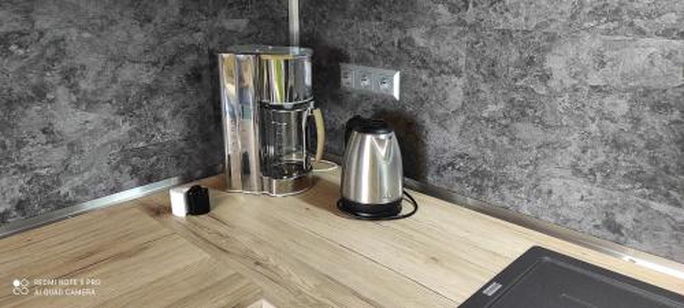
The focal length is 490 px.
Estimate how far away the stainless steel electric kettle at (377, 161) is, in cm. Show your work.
Opposite edges: (377, 119), (377, 220)
Real size ≈ 22.8 cm
Size in the image = 220 - 119 = 101 px
Distance from the camera = focal length * real size / size in the image = 490 * 22.8 / 101 = 110.6 cm
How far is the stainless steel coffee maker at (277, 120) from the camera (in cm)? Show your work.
Opposite edges: (270, 45), (270, 195)
Real size ≈ 37.3 cm
Size in the image = 195 - 45 = 150 px
Distance from the camera = focal length * real size / size in the image = 490 * 37.3 / 150 = 121.8 cm
